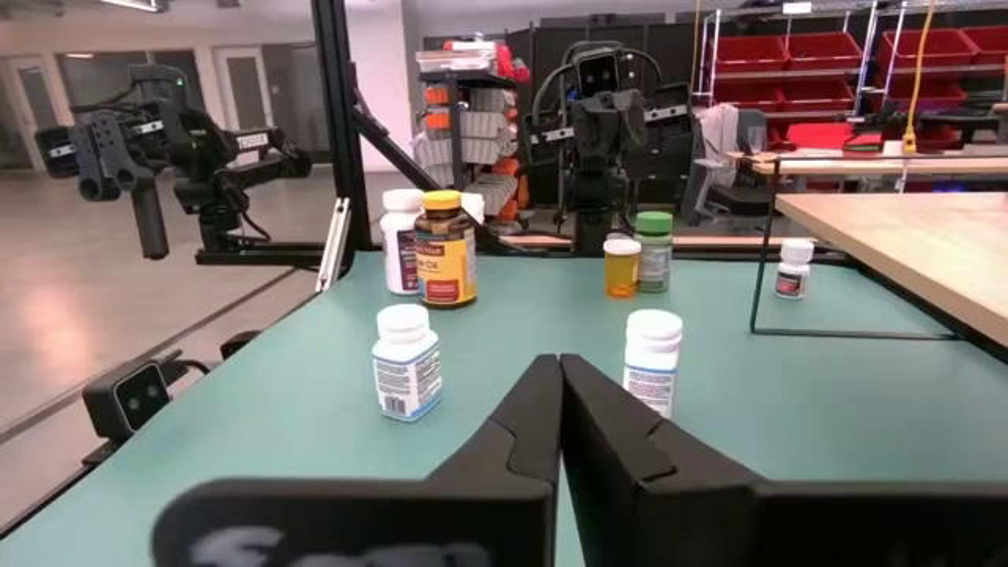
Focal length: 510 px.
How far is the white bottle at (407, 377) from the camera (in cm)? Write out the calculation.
True size ≈ 9.0 cm
Opposite edges: (402, 304), (411, 420)
Apparent size = √((411 - 402)² + (420 - 304)²) = 116 px
Depth = focal length · true size / apparent size = 510 · 9.0 / 116 = 39.6 cm
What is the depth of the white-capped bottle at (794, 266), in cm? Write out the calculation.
True size ≈ 7.4 cm
Opposite edges: (789, 299), (799, 238)
Apparent size = √((799 - 789)² + (299 - 238)²) = 62 px
Depth = focal length · true size / apparent size = 510 · 7.4 / 62 = 60.9 cm
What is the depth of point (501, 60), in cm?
286.9
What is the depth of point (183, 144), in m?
0.69
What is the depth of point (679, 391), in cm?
43.5
